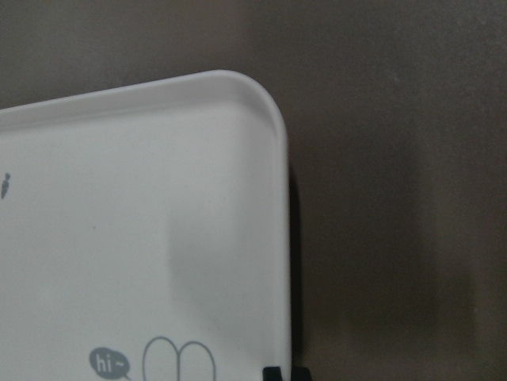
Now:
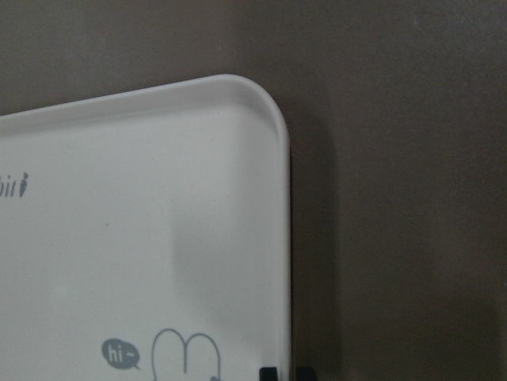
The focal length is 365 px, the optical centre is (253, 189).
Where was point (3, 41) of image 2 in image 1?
[24, 83]
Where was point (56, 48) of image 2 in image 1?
[73, 92]
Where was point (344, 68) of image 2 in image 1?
[323, 122]
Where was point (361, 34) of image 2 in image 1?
[336, 94]
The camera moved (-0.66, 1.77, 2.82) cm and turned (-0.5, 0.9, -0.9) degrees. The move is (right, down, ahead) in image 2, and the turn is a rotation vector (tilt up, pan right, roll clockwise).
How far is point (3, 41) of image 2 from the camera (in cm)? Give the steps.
In image 1: (24, 83)
Lens distortion: small
Without the rotation = (24, 83) rotated by (0.5, -0.9, 0.9) degrees = (17, 75)
Parallax in y = 75 - 41 = 34 px
Pixels from centre = 75 - 189 = -114 px
Depth = (focal length × move down - pixels from centre × move ahead) / parallax = (365 × 1.77 - (-114) × 2.82) / 34 = (646.05 - (-321.48)) / 34 = 967.53 / 34 = 28.5 cm
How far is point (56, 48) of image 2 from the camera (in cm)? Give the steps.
In image 1: (73, 92)
Lens distortion: small
Without the rotation = (73, 92) rotated by (0.5, -0.9, 0.9) degrees = (67, 85)
Parallax in y = 85 - 48 = 37 px
Pixels from centre = 85 - 189 = -104 px
Depth = (focal length × move down - pixels from centre × move ahead) / parallax = (365 × 1.77 - (-104) × 2.82) / 37 = (646.05 - (-293.28)) / 37 = 939.33 / 37 = 25.4 cm
